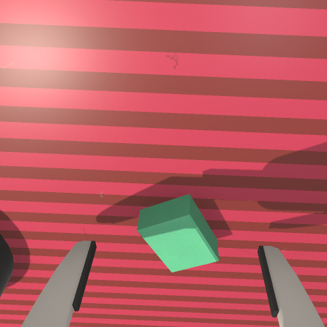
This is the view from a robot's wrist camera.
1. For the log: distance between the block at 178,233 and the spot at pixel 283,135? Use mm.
60 millimeters
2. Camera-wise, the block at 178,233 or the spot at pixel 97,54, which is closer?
the spot at pixel 97,54
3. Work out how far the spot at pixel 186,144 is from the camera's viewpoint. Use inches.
4.7 inches
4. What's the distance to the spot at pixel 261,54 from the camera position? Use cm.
9.5 centimeters
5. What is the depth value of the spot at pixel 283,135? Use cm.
11.3 centimeters
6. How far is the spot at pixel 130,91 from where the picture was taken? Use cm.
10.6 centimeters
